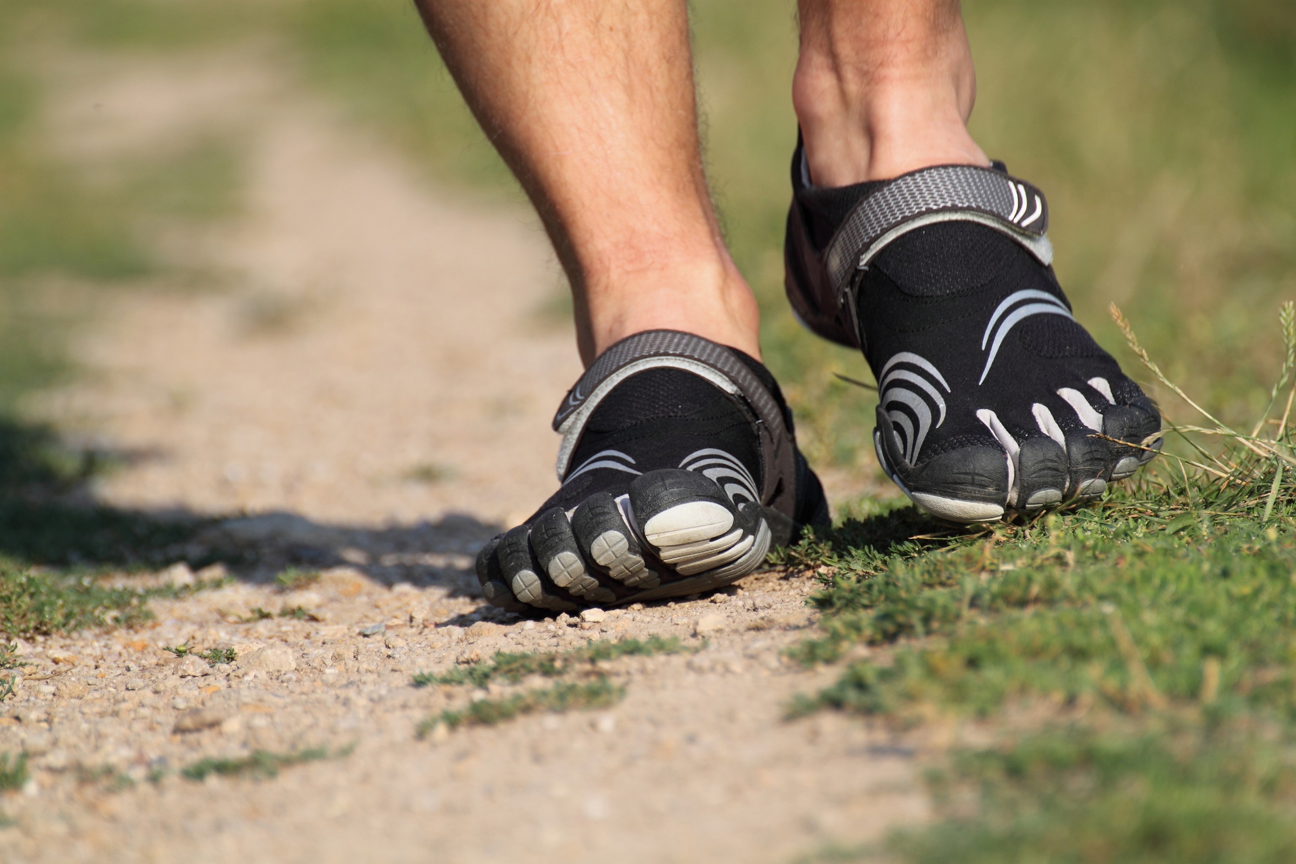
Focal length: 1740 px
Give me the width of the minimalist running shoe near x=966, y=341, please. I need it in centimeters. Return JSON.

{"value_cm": 9.2}

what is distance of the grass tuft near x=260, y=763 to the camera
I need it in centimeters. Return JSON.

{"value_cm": 57.7}

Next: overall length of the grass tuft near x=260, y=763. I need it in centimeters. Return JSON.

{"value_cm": 5.8}

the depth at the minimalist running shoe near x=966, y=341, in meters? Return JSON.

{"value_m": 0.674}

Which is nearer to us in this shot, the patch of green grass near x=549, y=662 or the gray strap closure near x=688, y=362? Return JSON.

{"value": "patch of green grass"}

